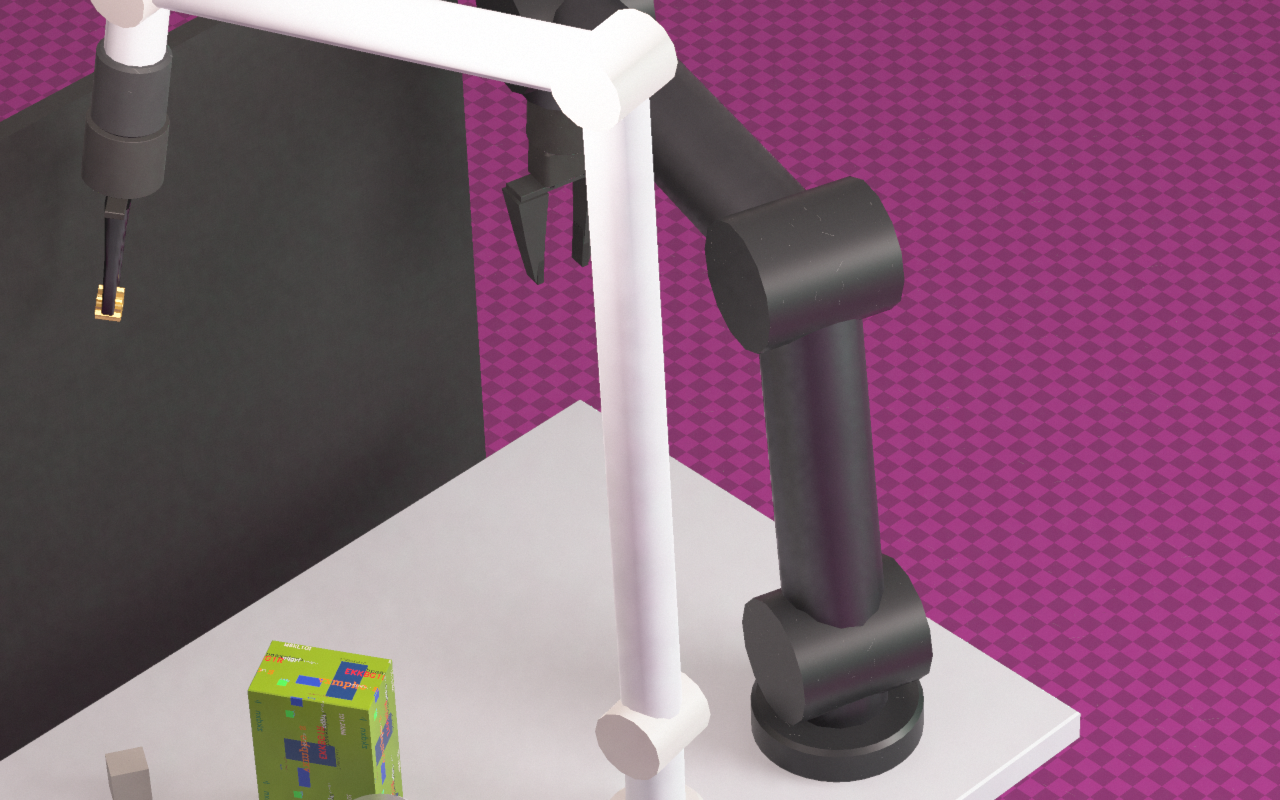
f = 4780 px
> What depth would a depth sensor at the camera report for the spot at (x=888, y=496), in meters?
5.34
> what depth is the spot at (x=301, y=682) at
Measure in meters.
3.66
> How much distance separates the camera from the spot at (x=295, y=794), in meters?
3.71
